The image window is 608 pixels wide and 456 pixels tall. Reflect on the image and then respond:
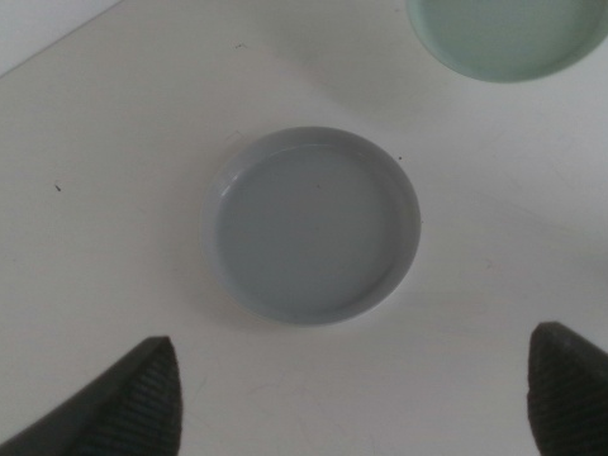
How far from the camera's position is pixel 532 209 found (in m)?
0.518

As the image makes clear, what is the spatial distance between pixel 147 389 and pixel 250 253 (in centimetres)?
40.6

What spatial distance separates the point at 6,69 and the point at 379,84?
1.269 feet

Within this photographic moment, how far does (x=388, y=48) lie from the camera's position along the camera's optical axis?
63.2 centimetres

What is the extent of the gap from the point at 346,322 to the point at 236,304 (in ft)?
0.307

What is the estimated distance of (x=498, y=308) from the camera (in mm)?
474

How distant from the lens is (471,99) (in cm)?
58.7

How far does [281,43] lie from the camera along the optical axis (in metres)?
0.640

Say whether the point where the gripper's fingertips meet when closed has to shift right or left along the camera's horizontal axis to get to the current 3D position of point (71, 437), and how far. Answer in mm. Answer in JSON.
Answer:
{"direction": "left", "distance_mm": 43}

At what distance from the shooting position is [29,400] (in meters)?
0.453

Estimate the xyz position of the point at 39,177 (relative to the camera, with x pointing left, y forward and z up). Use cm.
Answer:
(24.5, 55.3, 4.7)

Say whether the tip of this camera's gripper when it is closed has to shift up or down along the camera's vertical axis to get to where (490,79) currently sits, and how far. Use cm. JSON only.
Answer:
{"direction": "up", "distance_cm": 15.6}

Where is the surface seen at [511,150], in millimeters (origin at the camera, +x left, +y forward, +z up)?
(-203, 552, 76)

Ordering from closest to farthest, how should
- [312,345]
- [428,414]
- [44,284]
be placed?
[428,414] → [312,345] → [44,284]

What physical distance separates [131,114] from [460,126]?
331 mm

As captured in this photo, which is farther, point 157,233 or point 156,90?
point 156,90

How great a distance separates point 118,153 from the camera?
1.855 ft

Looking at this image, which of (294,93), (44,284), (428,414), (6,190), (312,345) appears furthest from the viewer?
(294,93)

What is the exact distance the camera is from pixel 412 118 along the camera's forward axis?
580 mm

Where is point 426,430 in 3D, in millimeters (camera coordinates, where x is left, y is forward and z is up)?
(-92, 430, -153)

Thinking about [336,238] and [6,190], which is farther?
[6,190]

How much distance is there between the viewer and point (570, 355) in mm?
98

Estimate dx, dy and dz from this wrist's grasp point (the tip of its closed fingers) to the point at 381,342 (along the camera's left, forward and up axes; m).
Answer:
(-0.052, 0.345, -0.062)

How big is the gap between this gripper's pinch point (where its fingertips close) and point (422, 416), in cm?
34.5

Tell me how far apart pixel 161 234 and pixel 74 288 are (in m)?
0.083

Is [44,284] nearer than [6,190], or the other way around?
[44,284]

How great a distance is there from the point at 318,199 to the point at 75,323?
231 mm
